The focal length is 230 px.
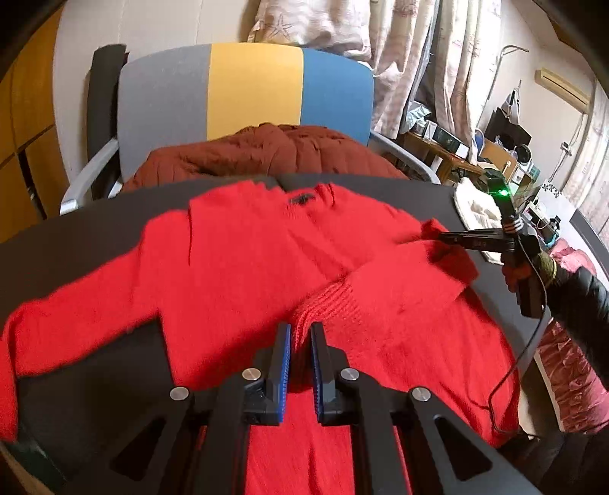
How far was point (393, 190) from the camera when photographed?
1.676 feet

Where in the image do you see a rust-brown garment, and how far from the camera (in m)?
[267, 152], 0.580 m

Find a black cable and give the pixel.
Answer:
(514, 367)

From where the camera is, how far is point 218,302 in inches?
8.92

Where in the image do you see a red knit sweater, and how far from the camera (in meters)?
[244, 267], 0.261 meters

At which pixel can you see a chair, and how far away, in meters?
(251, 91), 0.701 meters

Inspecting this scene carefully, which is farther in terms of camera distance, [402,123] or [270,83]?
[402,123]

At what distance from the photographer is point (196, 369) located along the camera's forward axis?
0.588ft

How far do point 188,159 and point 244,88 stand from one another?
1.335 feet

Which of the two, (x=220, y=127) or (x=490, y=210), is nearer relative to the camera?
(x=490, y=210)

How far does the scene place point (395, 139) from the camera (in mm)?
1290

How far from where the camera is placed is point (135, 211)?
324 millimetres

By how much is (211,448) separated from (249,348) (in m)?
0.161

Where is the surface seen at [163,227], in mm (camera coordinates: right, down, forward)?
(-178, -49, 266)

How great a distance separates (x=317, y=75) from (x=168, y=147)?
661 mm

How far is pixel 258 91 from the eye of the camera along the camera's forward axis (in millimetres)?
709

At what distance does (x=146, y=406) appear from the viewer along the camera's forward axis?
151 mm

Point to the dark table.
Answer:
(95,213)

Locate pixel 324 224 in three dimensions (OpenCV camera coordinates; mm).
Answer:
(37, -59, 341)

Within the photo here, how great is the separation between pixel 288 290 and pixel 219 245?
10.4 centimetres

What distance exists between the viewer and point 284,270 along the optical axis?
0.873 feet
